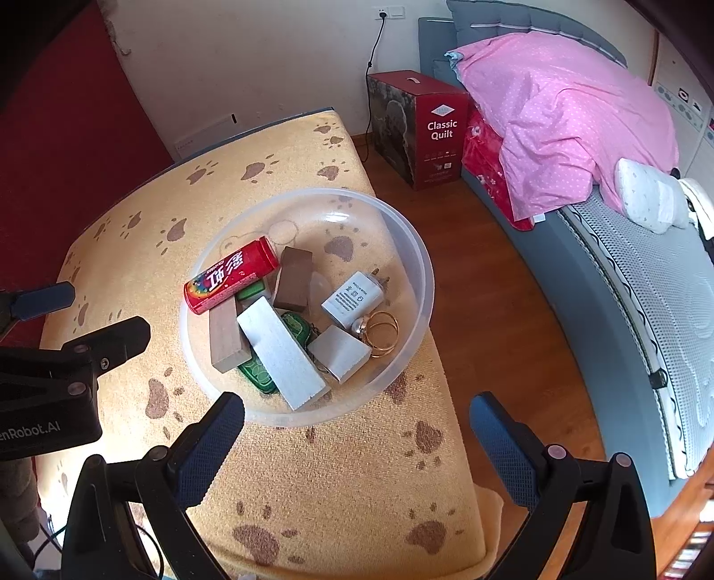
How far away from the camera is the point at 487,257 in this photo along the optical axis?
3.432 ft

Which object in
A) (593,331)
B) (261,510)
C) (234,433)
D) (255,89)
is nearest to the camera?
(234,433)

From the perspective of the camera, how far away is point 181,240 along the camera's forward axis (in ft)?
1.005

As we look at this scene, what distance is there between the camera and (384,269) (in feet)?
0.819

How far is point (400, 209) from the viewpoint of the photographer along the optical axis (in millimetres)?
1216

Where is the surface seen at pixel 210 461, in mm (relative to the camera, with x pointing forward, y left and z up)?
(74, 51, -50)

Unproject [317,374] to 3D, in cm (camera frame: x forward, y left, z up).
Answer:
(17.9, 2.8, -4.0)

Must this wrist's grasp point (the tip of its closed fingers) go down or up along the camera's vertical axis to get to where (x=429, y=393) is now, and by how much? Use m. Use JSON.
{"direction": "down", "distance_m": 0.024}

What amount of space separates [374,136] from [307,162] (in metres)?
1.328

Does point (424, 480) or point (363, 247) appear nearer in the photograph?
point (424, 480)

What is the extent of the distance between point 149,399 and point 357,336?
23.3 cm

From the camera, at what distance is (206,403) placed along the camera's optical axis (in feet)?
0.701

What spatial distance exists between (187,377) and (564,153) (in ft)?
3.493

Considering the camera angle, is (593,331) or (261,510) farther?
(593,331)

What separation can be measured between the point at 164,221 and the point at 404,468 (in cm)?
45.0

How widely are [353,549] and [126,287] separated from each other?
419 mm

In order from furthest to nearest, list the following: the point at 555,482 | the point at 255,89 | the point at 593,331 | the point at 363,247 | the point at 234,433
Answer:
the point at 255,89 → the point at 593,331 → the point at 363,247 → the point at 234,433 → the point at 555,482

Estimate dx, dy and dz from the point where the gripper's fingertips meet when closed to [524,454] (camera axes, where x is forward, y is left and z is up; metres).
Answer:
(-0.064, -0.050, -0.007)

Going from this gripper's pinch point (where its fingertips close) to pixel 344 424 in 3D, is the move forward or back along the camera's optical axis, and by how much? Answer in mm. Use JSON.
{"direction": "forward", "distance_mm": 68}

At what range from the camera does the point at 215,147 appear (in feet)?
1.373

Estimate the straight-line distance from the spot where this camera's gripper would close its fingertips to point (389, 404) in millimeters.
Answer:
81

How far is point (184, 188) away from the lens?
362 mm

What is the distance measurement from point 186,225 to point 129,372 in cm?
21.4

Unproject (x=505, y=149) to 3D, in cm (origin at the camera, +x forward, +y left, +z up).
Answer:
(81.5, -56.9, 64.2)

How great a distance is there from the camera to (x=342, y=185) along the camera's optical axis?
0.308 metres

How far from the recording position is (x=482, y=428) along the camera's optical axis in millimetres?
95

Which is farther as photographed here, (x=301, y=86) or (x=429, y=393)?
(x=301, y=86)
